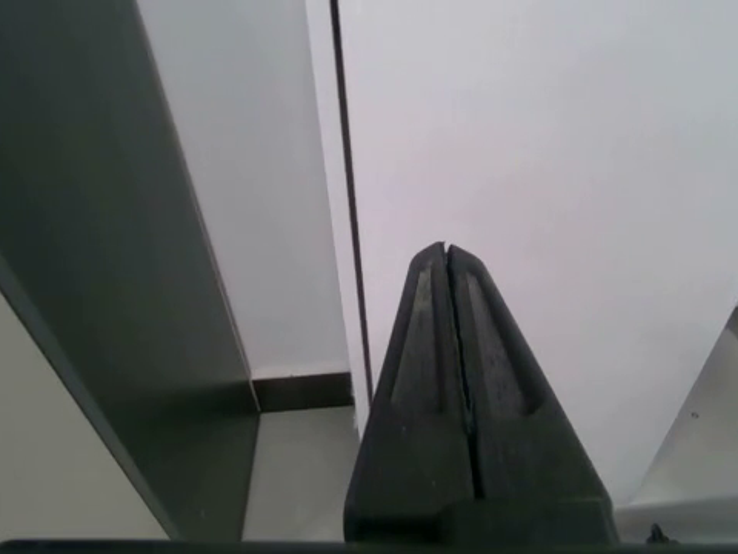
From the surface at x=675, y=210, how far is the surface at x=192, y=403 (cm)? About 34.1 cm, straight-line.
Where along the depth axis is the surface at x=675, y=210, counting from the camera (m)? Depth: 0.190 m.
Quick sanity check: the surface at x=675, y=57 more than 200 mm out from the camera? no
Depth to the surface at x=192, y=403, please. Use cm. Somewhere near 38.4 cm.
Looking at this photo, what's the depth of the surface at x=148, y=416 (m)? 0.313 m or so.
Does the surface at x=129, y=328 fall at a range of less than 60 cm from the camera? yes
